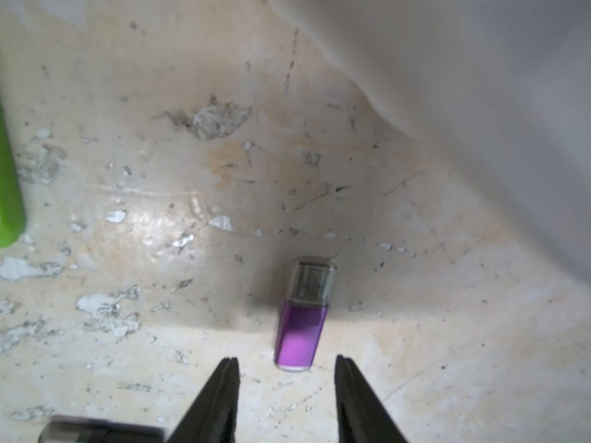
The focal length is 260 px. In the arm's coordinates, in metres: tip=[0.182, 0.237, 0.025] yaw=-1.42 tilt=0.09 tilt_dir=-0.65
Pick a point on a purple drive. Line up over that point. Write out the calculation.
Purple drive: at (307, 300)
Going straight down, the gripper lands at: (277, 347)
Offset right in the image ≈ 0.011 m
Offset up in the image ≈ 0.023 m
Image right, in the arm's axes = (cos(yaw), sin(yaw)) = (cos(-1.42), sin(-1.42)) = (0.150, -0.989)
Image up, in the arm's axes = (-sin(yaw), cos(yaw)) = (0.989, 0.150)
Move = offset right × image right + offset up × image up = 0.011 × (0.150, -0.989) + 0.023 × (0.989, 0.150) = (0.024, -0.007) m
Goal = tip + move = (0.182, 0.237) + (0.024, -0.007) = (0.206, 0.230) m
Distance to move = √(0.024² + (-0.007)²) = 0.025 m
Already lined up (within 0.02 m)? 0.025 ≥ 0.02, so no
